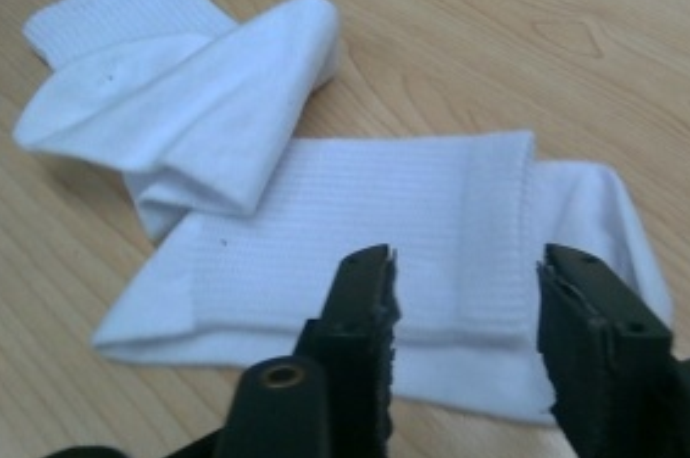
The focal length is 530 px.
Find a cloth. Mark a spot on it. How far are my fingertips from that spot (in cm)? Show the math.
Where the fingertips would meet: at (462, 288), depth ≈ 11.2 cm
Cloth: at (171, 96), depth ≈ 17.6 cm
Ahead = object depth − fingertip depth = 17.6 − 11.2 = 6.4 cm
Right of the fingertips ≈ -9.2 cm
Down from the fingertips ≈ -6.0 cm
Straight-line distance = √(ahead² + right² + down²) = √(6.4² + (-9.2)² + (-6.0)²) = 12.7 cm
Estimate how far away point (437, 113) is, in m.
0.196
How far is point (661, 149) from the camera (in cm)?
18.0
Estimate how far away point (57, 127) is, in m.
0.184
